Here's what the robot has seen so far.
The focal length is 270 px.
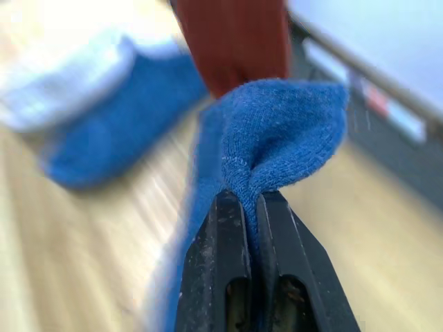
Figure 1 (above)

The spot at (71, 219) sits 23.5 centimeters from the camera.
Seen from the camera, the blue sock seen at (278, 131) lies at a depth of 9.9 centimeters.
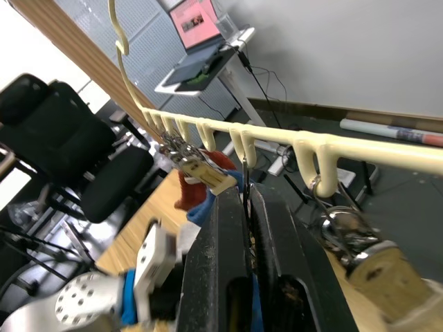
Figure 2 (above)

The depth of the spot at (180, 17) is 131.6 centimeters.
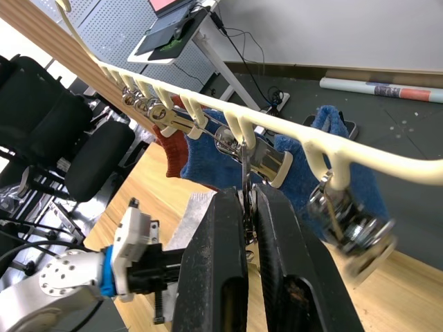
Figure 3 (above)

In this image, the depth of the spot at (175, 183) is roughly 58.8 centimeters.
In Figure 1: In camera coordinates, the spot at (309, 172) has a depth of 9.1 centimeters.
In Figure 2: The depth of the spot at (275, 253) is 6.4 centimeters.
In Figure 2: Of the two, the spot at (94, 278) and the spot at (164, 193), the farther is the spot at (164, 193).
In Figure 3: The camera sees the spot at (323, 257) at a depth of 6.5 centimeters.
